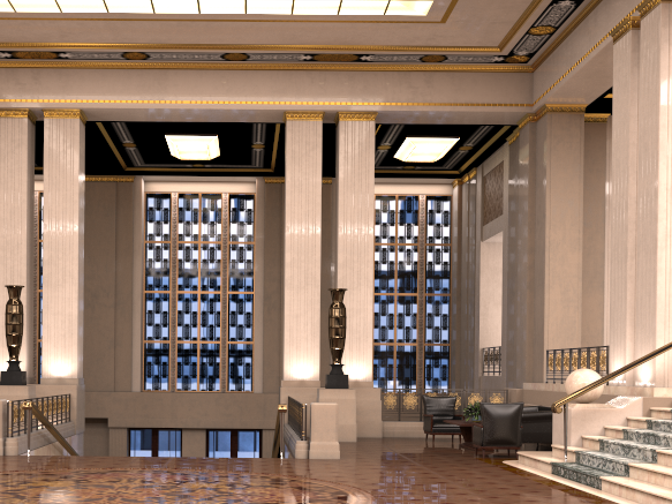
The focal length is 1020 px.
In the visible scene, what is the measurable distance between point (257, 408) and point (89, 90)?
9.75m

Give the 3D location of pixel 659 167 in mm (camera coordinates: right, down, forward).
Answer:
(4258, -1071, 14163)

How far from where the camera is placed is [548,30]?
61.4ft

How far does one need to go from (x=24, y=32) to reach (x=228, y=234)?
9.94 meters

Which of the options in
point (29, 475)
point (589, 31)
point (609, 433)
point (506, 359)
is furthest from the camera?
point (506, 359)

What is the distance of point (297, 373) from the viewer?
19829mm

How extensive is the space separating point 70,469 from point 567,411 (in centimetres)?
633

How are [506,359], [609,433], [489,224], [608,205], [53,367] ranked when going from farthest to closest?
[489,224] > [506,359] > [608,205] > [53,367] > [609,433]

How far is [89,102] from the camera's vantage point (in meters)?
19.9

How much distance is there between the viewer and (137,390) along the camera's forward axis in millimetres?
26138

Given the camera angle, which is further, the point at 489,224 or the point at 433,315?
the point at 433,315

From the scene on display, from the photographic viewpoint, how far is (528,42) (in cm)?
1931

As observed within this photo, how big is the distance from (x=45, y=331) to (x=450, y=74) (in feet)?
30.6

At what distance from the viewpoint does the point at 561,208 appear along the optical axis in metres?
19.9

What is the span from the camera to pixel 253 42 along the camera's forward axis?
19.3 meters

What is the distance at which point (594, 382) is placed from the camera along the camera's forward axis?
43.3ft

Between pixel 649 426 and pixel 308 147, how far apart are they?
9618mm

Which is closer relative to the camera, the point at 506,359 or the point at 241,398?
the point at 506,359

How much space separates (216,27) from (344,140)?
3.52m

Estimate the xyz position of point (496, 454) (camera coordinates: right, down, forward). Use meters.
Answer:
(2.49, 3.15, 15.78)

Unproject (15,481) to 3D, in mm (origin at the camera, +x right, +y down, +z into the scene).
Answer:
(-3566, 2536, 10863)

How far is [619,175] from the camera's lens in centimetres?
1559

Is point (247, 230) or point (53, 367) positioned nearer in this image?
point (53, 367)
